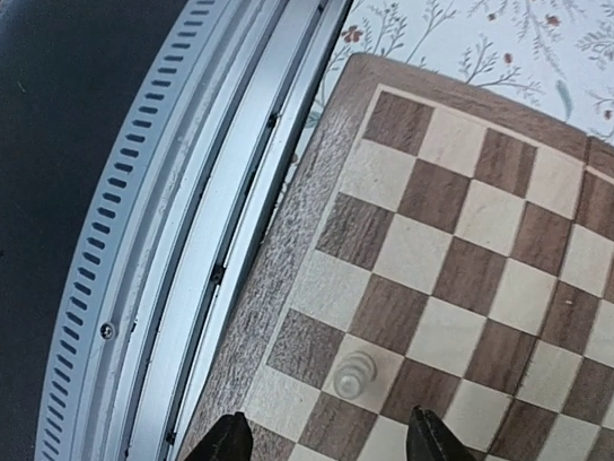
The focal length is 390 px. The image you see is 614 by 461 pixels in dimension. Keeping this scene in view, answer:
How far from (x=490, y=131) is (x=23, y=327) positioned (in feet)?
1.140

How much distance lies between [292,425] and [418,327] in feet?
0.253

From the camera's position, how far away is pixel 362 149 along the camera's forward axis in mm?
190

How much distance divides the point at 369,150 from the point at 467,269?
2.98 inches

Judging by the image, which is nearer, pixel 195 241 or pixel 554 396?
pixel 554 396

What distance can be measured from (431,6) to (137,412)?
13.30 inches

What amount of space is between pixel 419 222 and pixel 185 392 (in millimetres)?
168

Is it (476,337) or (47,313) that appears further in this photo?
(47,313)

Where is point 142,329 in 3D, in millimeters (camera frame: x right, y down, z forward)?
(-103, 61, 221)

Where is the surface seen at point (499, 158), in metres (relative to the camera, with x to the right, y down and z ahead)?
(0.097, -0.036, 0.176)

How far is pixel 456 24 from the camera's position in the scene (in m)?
0.221

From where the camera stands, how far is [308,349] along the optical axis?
0.177m

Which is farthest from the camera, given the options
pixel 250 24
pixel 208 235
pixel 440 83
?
pixel 250 24

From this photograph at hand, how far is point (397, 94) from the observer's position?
7.57 inches

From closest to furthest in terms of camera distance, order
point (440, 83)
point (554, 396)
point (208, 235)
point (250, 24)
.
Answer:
point (554, 396) → point (440, 83) → point (208, 235) → point (250, 24)

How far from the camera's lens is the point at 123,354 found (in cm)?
21.8

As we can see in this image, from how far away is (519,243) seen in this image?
0.166 m

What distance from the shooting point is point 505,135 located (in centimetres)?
17.7

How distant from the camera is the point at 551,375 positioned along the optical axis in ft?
0.495

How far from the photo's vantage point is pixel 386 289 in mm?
175

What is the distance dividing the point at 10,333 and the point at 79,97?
20.1 centimetres

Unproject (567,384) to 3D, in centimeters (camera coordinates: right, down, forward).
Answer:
(12.7, 7.6, 14.8)

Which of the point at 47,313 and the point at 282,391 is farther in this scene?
the point at 47,313
